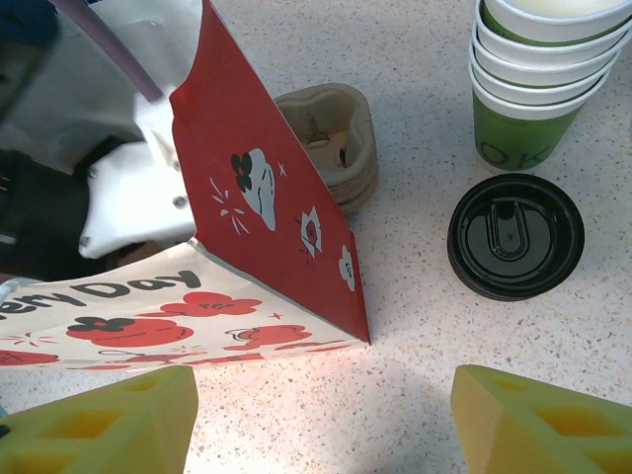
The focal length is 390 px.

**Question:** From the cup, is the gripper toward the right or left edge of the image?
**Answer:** left

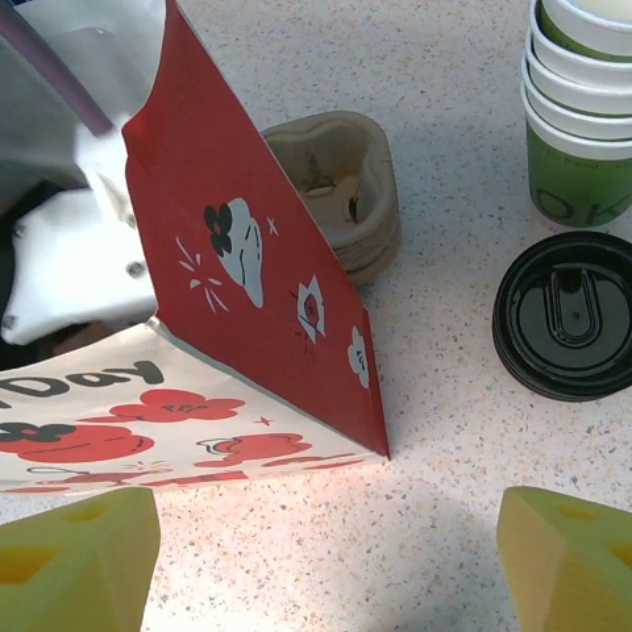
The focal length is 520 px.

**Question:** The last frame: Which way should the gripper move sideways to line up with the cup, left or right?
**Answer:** right

